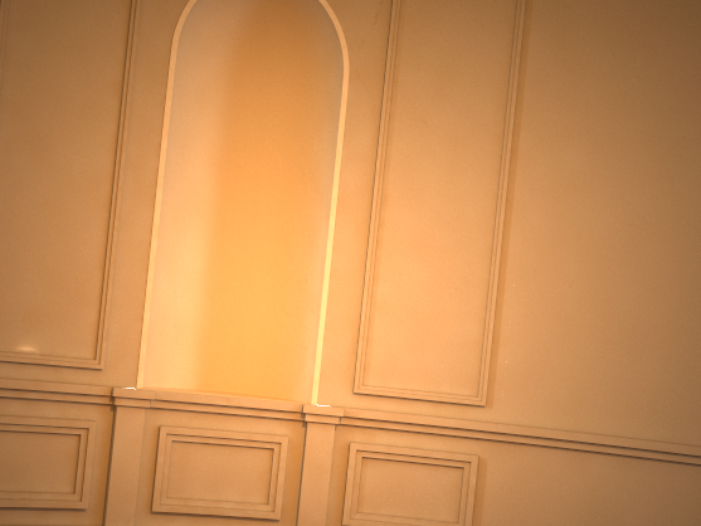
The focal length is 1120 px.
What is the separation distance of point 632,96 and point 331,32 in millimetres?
1625

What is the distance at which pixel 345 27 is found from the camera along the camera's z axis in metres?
6.09

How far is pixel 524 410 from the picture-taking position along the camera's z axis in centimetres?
588

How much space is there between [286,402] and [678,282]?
211 cm

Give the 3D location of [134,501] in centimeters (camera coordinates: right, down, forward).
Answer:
(-110, 122, 559)

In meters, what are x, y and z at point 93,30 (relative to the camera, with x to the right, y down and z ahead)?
(-1.28, -1.15, 5.64)

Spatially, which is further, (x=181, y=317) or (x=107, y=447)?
(x=181, y=317)

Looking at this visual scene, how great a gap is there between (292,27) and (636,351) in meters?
2.58

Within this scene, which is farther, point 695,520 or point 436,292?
point 436,292

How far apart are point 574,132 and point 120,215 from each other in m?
2.41

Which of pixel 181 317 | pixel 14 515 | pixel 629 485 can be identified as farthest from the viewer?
pixel 181 317

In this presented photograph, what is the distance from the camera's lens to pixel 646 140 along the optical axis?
19.3 ft

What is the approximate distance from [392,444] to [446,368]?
0.50 metres

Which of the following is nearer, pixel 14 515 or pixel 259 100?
pixel 14 515

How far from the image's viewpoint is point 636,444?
18.6 feet

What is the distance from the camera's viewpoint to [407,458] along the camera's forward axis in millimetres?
5905

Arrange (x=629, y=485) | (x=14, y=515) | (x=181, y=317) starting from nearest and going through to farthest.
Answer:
(x=14, y=515), (x=629, y=485), (x=181, y=317)

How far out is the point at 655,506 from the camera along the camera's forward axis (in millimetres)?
5633

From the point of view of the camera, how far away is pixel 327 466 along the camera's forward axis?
19.2 feet

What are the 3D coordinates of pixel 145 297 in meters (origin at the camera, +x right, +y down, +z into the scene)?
(-1.06, 0.18, 5.71)

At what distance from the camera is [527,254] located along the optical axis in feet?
19.6

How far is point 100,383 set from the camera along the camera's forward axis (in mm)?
5587

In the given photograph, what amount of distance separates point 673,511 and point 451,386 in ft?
4.22
